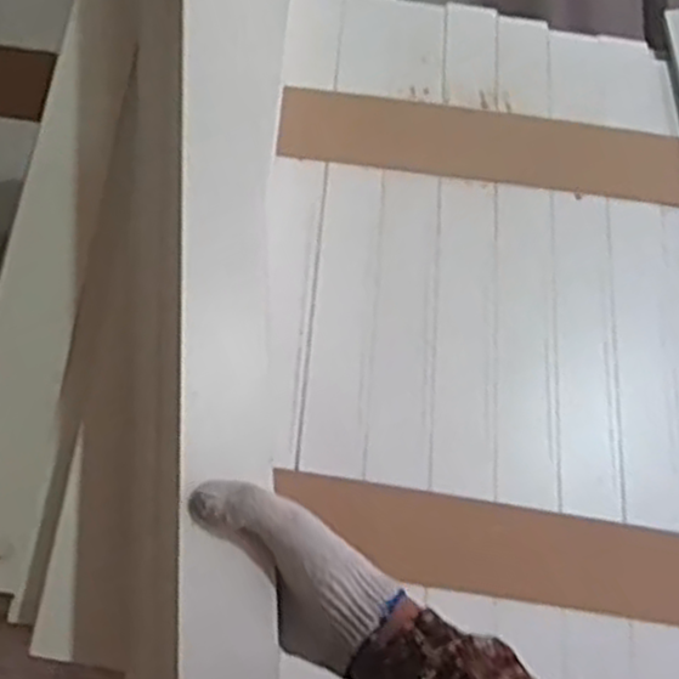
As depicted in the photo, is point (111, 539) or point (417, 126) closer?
point (111, 539)

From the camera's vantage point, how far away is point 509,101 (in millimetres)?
1014

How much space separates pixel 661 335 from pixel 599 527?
204 mm

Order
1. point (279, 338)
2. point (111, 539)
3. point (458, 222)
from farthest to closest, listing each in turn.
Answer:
point (458, 222) > point (279, 338) > point (111, 539)

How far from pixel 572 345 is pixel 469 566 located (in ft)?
0.77

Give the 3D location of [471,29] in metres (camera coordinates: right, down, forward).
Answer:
(0.144, -0.342, 1.038)

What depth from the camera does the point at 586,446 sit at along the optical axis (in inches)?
33.46

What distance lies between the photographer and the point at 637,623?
0.78 m

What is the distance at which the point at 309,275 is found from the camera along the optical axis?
88.6cm

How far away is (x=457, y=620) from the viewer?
772mm

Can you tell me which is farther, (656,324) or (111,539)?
(656,324)

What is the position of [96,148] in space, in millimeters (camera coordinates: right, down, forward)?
(-189, -147, 700)

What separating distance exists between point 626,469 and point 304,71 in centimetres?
53.0

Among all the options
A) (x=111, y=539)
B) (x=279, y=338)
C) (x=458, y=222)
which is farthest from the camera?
(x=458, y=222)

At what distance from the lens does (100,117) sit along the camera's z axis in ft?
2.33

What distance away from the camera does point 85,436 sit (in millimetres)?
606

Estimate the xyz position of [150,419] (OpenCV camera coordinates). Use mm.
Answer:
(-131, 55, 617)

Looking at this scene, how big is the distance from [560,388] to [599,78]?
15.06 inches

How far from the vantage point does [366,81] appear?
1003 mm

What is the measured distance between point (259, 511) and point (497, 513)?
361mm

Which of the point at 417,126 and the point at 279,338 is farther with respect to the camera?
the point at 417,126

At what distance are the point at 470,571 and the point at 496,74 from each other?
0.54 metres

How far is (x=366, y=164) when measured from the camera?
972 mm
